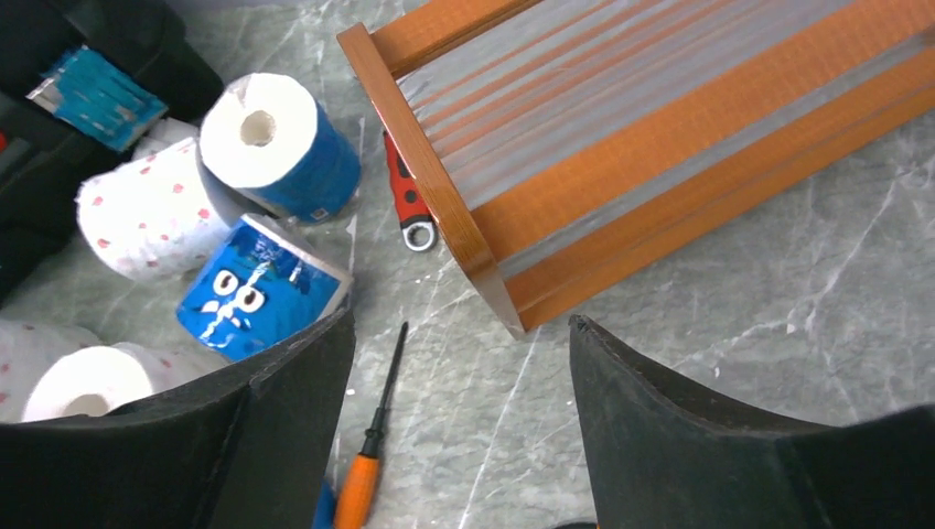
> Which half of the photo could be discarded by mistake without losing the blue roll at x=277, y=153, left or right?
A) right
B) left
A) right
> Shifting the gripper to the camera's left: is that moving closer to the bare white roll at x=160, y=212?
A) no
B) yes
B) yes
> Would pushing the bare white roll at x=160, y=212 toward the gripper mean moving it rightward in the camera's view?
A) yes
B) no
A) yes
